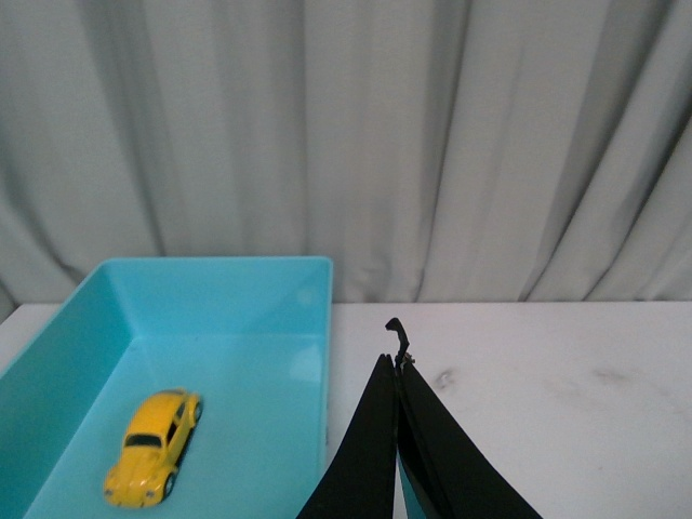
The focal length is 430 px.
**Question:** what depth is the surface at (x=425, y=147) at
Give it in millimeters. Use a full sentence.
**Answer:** The range from the camera to the surface at (x=425, y=147) is 426 millimeters.

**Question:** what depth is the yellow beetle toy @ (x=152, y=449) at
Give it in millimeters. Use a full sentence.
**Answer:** The range from the camera to the yellow beetle toy @ (x=152, y=449) is 329 millimeters.

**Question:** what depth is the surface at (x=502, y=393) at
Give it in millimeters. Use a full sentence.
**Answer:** The range from the camera to the surface at (x=502, y=393) is 440 millimeters.

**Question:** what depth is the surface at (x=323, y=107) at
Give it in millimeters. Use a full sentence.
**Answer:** The range from the camera to the surface at (x=323, y=107) is 390 millimeters.

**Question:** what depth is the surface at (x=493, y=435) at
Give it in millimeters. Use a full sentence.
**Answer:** The range from the camera to the surface at (x=493, y=435) is 400 millimeters.

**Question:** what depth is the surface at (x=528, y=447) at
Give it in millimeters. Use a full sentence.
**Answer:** The range from the camera to the surface at (x=528, y=447) is 391 millimeters.

